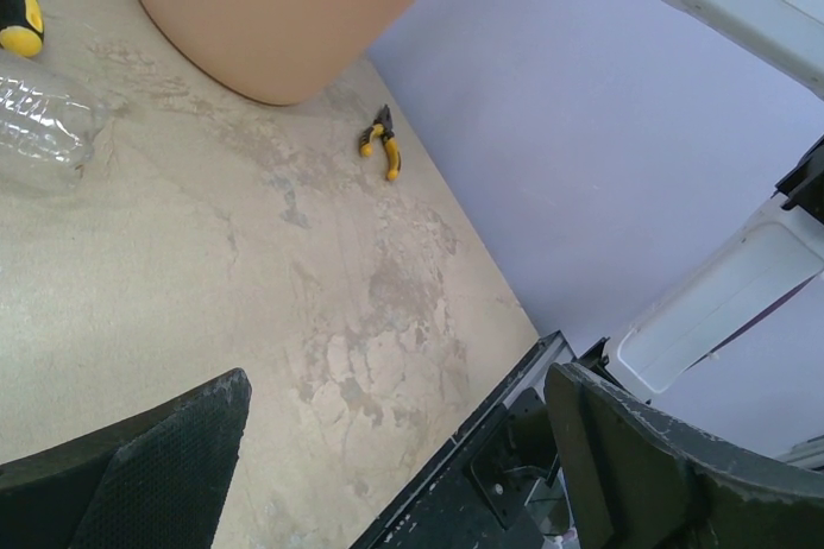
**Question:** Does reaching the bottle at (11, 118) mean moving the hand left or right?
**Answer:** Left.

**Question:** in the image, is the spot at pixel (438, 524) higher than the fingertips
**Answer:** No.

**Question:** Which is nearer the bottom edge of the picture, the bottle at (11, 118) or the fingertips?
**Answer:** The fingertips are nearer the bottom of the picture than the bottle at (11, 118).

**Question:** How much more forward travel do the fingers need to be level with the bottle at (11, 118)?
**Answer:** 155 mm along the approach axis.

